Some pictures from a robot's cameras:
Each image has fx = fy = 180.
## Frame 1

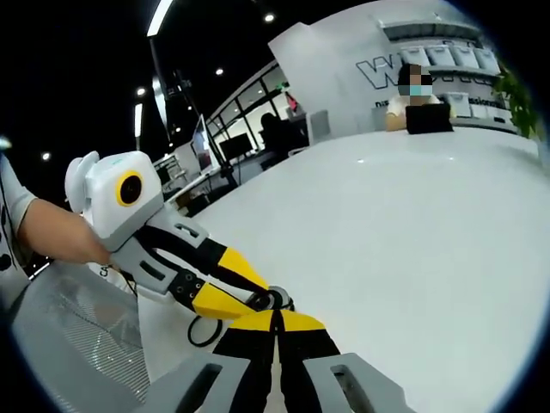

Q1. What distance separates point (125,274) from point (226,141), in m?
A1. It comes to 2.63 m.

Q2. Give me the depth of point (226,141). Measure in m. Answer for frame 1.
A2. I'd estimate 2.37 m.

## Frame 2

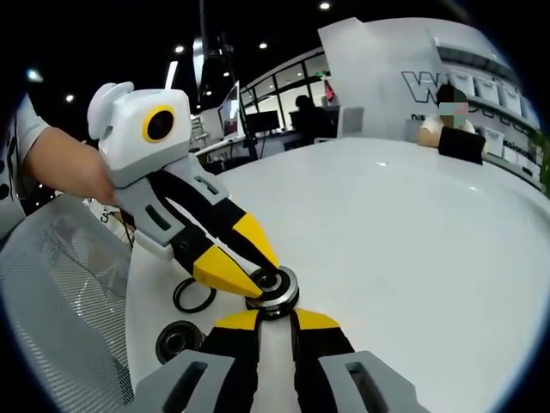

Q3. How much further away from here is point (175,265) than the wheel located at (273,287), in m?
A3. Roughly 0.07 m farther from the camera.

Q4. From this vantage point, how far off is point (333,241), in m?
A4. Roughly 0.19 m from the viewpoint.

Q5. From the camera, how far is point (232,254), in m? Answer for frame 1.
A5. The camera is 0.15 m from point (232,254).

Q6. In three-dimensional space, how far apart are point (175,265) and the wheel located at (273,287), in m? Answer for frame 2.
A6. Around 0.15 m, point to point.

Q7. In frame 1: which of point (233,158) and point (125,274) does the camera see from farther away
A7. It would be point (233,158).

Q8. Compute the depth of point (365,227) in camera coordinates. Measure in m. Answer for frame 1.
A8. That's 0.20 m.

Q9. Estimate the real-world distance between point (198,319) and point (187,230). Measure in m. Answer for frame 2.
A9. It's about 0.08 m.

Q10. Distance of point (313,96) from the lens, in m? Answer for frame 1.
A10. Maybe 2.02 m.

